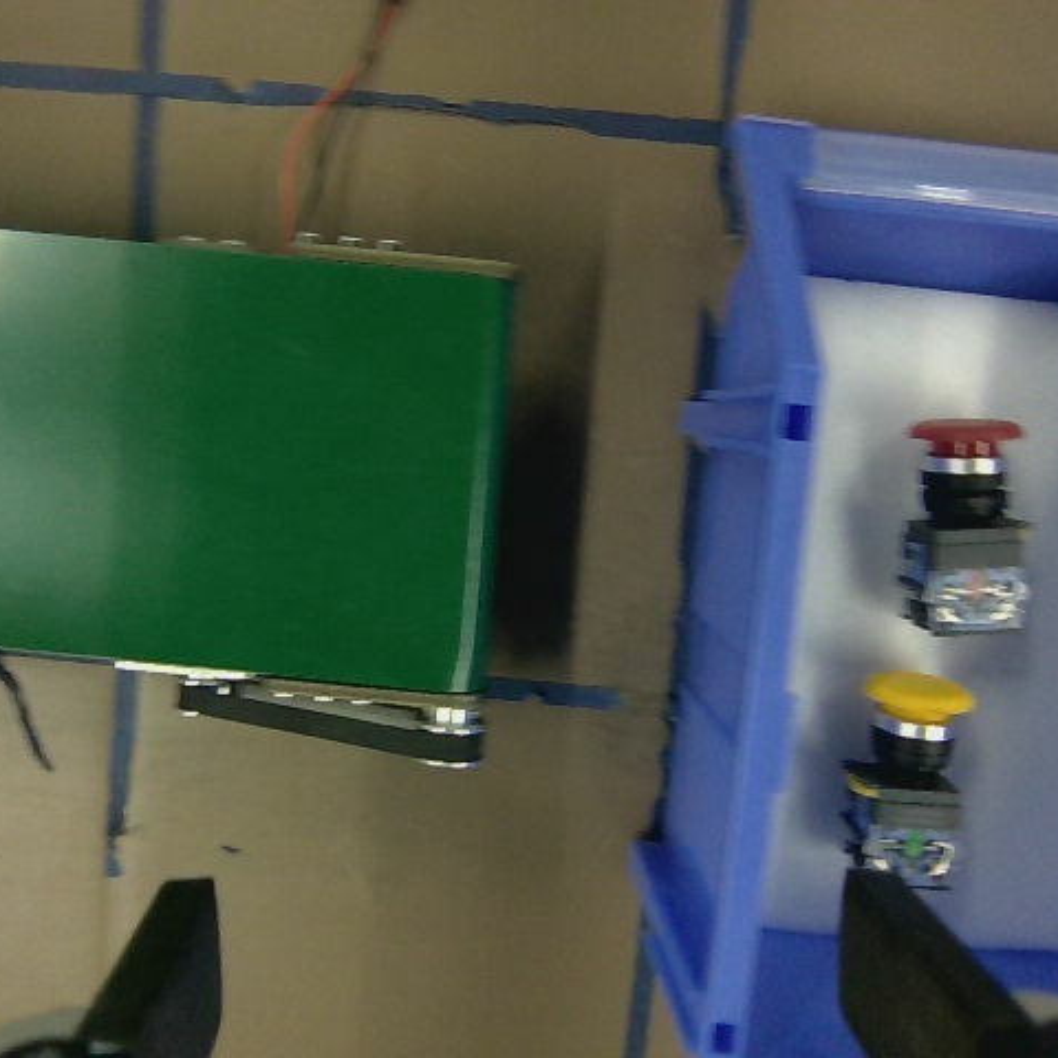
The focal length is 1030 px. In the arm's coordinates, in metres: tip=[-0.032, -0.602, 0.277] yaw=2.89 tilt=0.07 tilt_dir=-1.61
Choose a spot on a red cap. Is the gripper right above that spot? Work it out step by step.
Red cap: at (955, 439)
Spot straight below the gripper: (491, 658)
Error right in the picture ~ 0.170 m
Error up in the picture ~ 0.076 m
Picture right, in the arm's axes = (cos(yaw), sin(yaw)) = (cos(2.89), sin(2.89)) = (-0.969, 0.249)
Picture up, in the arm's axes = (-sin(yaw), cos(yaw)) = (-0.249, -0.969)
Move = error right * picture right + error up * picture up = 0.170 * (-0.969, 0.249) + 0.076 * (-0.249, -0.969) = (-0.184, -0.031) m
Target = tip + move = (-0.032, -0.602) + (-0.184, -0.031) = (-0.216, -0.633) m
Length of the move = sqrt((-0.184)**2 + (-0.031)**2) = 0.187 m
Lined up (within 0.02 m)? 0.187 >= 0.02, so no
